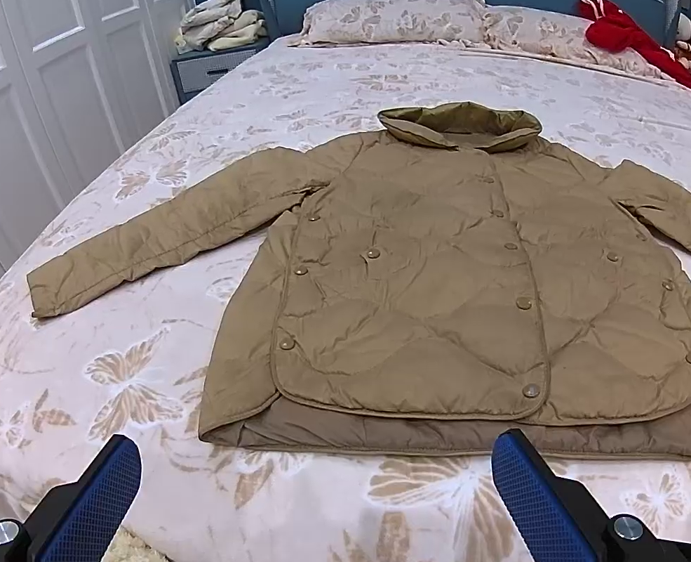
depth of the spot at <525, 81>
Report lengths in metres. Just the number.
1.01

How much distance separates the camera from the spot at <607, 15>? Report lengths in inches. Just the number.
48

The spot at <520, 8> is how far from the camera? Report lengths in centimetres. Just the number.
130

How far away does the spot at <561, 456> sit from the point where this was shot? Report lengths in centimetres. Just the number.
28

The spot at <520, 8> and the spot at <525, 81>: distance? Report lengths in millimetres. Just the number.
591

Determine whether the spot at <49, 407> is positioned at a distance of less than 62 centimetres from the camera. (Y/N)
Y

